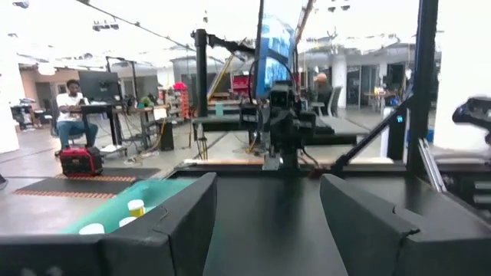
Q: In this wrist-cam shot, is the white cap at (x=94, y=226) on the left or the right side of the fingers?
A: left
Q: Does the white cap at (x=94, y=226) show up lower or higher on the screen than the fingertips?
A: lower
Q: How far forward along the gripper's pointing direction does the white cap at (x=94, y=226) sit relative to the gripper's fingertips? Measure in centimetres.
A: about 21.8 cm
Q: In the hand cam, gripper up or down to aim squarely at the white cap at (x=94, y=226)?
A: down
